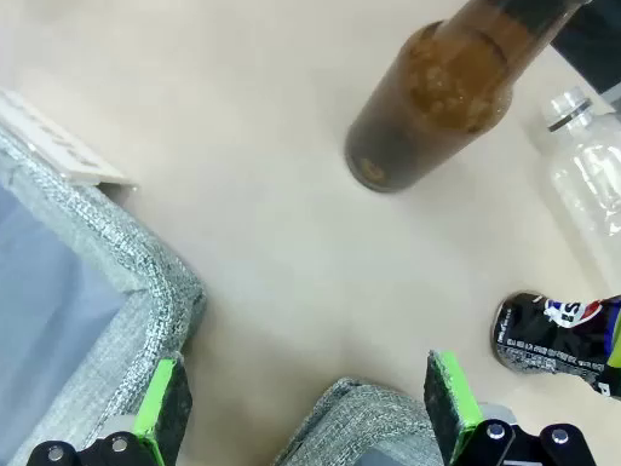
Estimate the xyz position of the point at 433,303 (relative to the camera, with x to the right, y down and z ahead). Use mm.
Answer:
(78, 44, 270)

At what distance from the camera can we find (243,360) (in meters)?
0.245

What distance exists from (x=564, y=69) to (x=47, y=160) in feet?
1.284

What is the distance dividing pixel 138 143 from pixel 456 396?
229mm

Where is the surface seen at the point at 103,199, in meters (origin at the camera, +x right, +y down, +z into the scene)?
(-0.092, -0.016, 0.181)

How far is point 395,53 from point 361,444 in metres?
0.256

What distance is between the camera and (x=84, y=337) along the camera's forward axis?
8.64 inches

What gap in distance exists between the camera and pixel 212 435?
234 millimetres

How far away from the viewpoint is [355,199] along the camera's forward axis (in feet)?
0.894

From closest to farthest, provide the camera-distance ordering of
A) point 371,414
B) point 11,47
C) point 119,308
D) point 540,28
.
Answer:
point 540,28 → point 371,414 → point 119,308 → point 11,47

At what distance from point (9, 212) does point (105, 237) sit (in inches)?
5.42

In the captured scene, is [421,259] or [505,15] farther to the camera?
[421,259]

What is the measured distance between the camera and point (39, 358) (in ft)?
0.702

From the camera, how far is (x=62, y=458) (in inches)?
3.28

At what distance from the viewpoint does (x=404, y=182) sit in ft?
0.829

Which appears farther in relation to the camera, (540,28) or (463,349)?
(463,349)

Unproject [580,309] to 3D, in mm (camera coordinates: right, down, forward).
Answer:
(149, 40, 209)

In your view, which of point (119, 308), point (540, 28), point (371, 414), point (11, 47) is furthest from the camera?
point (11, 47)

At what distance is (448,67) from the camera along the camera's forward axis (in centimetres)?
16.2

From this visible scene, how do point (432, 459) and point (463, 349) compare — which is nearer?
point (432, 459)

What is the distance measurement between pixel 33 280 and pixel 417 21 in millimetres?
321

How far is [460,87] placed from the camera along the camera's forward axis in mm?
164

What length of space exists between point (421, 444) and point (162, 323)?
7.04 inches
